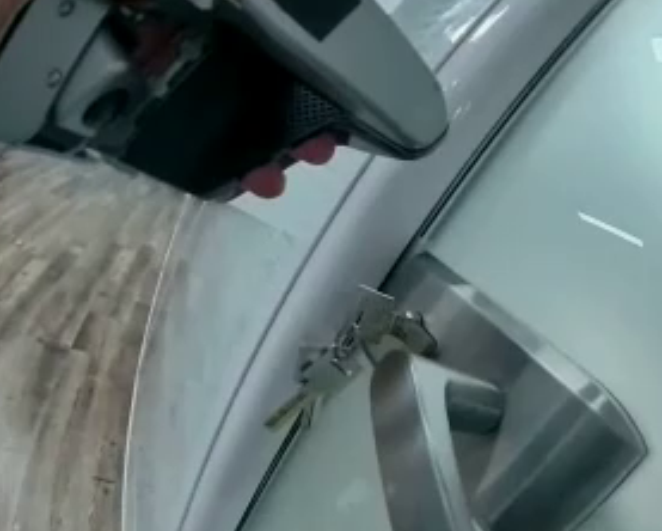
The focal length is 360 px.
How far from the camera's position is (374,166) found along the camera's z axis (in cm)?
21.9

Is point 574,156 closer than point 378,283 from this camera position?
Yes

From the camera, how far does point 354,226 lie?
8.54 inches

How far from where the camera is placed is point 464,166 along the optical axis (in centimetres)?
20.1

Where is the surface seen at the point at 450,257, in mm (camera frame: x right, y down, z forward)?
(62, -6, 186)

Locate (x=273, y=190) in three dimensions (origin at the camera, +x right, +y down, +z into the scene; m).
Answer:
(-0.024, -0.030, 0.156)

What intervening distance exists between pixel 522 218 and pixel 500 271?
0.092 feet

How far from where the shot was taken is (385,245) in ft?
0.699

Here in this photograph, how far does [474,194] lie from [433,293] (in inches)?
2.51

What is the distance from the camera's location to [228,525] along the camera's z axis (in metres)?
0.280

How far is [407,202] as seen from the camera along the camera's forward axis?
208 millimetres

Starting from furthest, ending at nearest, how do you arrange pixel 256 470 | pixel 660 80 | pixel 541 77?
pixel 256 470
pixel 541 77
pixel 660 80

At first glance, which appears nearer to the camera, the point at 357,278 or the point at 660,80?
the point at 660,80

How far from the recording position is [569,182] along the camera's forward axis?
0.457 ft

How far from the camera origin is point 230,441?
0.263 meters

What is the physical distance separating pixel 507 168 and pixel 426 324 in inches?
3.75

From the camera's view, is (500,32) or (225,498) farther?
(225,498)

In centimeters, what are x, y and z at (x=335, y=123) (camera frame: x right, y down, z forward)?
(0.0, -5.1, 13.4)

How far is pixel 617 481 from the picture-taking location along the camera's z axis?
3.26 inches

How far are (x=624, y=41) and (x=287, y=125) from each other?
0.586 ft

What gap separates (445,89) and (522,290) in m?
0.127

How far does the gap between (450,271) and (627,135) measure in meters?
0.106

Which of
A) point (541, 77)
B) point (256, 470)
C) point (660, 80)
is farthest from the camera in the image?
point (256, 470)
